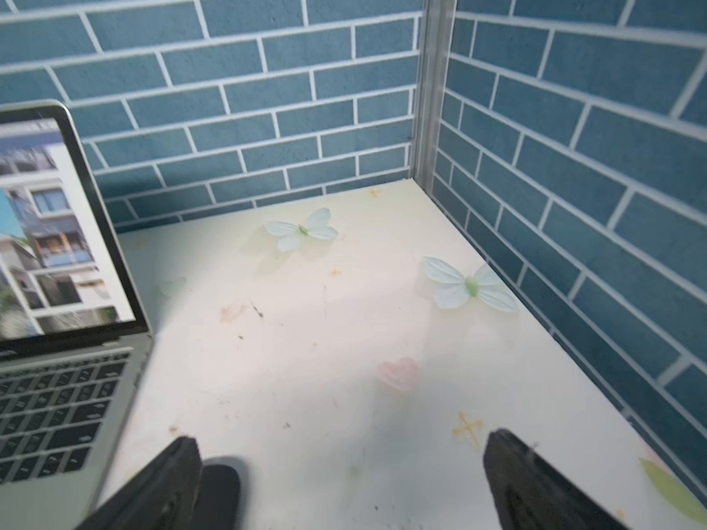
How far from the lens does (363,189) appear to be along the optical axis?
0.528m

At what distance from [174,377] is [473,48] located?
49.4cm

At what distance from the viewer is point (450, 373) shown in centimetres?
27.4

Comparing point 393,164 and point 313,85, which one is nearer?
point 313,85

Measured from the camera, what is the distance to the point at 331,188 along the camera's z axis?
52.5cm

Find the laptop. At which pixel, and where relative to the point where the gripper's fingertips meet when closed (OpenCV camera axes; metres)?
(21,390), offset (-0.312, 0.058, 0.167)

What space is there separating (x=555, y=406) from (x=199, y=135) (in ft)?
1.691

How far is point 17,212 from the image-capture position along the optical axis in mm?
251

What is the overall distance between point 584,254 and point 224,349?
36.3 cm

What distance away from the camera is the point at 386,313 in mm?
325

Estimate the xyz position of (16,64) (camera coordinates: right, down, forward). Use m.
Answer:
(-0.409, -0.227, 0.341)

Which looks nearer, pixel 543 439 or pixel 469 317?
pixel 543 439

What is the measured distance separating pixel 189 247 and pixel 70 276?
158 mm

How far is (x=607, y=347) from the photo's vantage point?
0.292 metres

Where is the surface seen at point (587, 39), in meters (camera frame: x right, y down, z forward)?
(0.193, -0.175, 0.267)

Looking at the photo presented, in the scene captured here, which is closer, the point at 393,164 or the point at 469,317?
the point at 469,317

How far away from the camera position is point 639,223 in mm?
252

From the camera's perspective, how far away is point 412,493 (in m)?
0.208

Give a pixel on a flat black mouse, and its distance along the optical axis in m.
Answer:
[218, 491], 0.197 m
